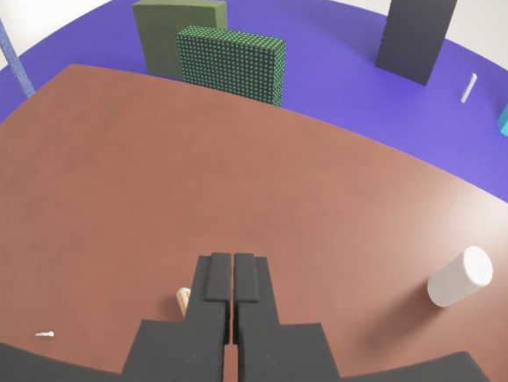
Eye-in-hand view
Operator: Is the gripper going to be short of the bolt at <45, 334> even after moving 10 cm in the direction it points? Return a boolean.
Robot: False
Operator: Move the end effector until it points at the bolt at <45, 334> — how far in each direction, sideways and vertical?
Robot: Left by 18.3 cm; down by 12.1 cm
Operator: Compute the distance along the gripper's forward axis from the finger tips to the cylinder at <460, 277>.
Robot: 4.9 cm
